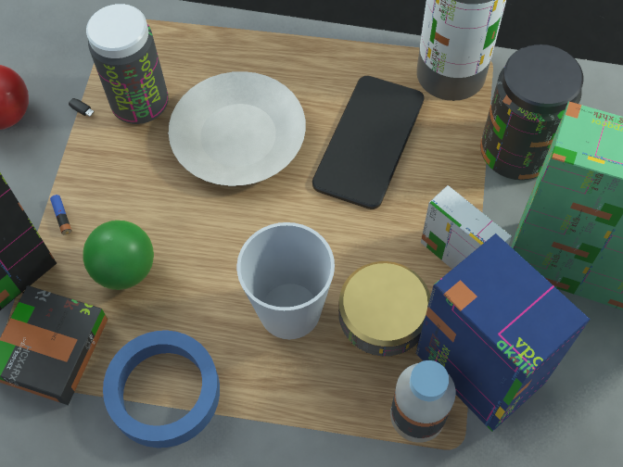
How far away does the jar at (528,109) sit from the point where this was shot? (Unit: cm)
80 centimeters.
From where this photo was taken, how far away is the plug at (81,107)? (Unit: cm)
95 centimeters.
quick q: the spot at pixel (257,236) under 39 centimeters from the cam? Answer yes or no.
No.
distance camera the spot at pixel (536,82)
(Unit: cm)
80 centimeters.
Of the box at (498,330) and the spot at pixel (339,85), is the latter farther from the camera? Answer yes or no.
Yes.
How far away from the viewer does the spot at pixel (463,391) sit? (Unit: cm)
78 centimeters.
